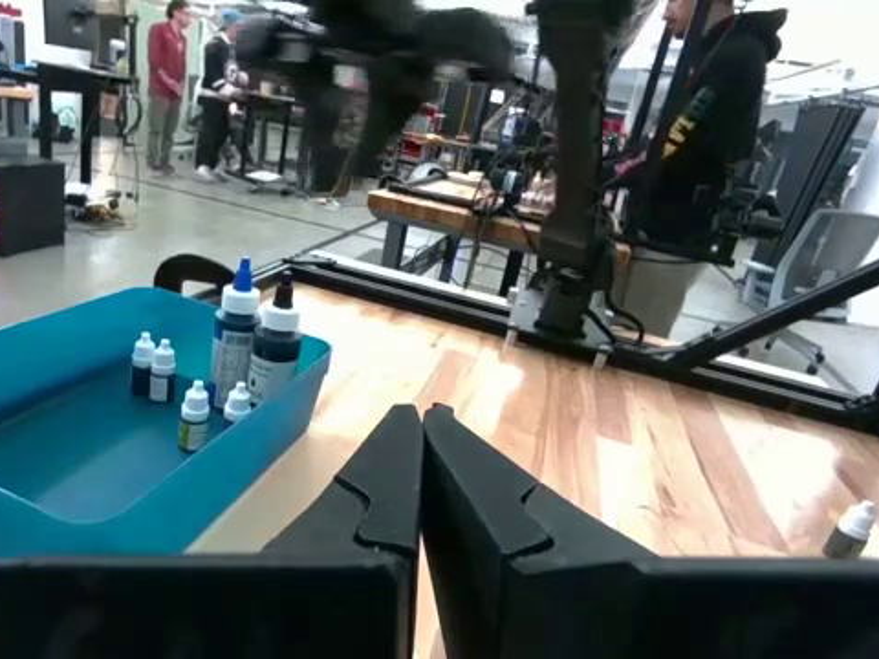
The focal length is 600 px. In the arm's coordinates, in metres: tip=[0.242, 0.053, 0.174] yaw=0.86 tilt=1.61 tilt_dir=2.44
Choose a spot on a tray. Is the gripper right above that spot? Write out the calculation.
Tray: pixel (57, 465)
Going straight down, the gripper lands: below the image
Gap right in the image ≈ -0.180 m
Gap up in the image ≈ 0.225 m
Image right, in the arm's axes = (cos(yaw), sin(yaw)) = (cos(0.86), sin(0.86)) = (0.652, 0.758)
Image up, in the arm's axes = (-sin(yaw), cos(yaw)) = (-0.758, 0.652)
Move = gap right · image right + gap up · image up = -0.180 · (0.652, 0.758) + 0.225 · (-0.758, 0.652) = (-0.288, 0.010) m
Target = tip + move = (0.242, 0.053) + (-0.288, 0.010) = (-0.046, 0.063) m
Length of the move = √((-0.288)² + 0.010²) = 0.288 m
Lined up (within 0.02 m)? 0.288 ≥ 0.02, so no
